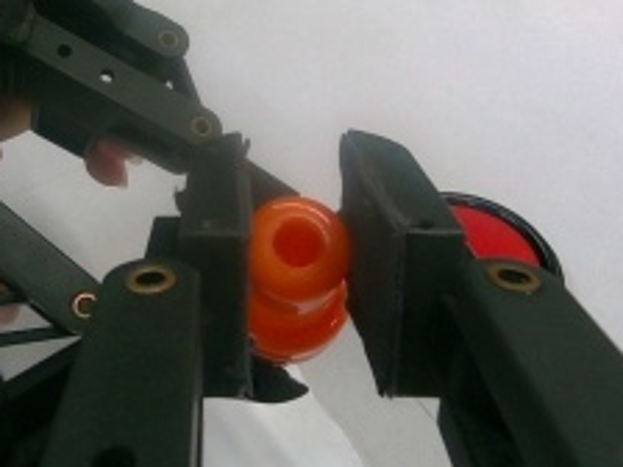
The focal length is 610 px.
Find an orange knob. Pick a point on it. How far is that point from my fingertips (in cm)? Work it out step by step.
Where the fingertips would meet: at (288, 184), depth ≈ 11.2 cm
Orange knob: at (296, 234), depth ≈ 9.6 cm
Ahead = object depth − fingertip depth = 9.6 − 11.2 = -1.6 cm
Right of the fingertips ≈ 0.0 cm
Down from the fingertips ≈ 0.7 cm
Straight-line distance = √(ahead² + right² + down²) = √((-1.6)² + 0.0² + 0.7²) = 1.7 cm
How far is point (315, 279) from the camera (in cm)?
9.3
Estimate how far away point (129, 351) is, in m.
0.058
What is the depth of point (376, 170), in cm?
8.9
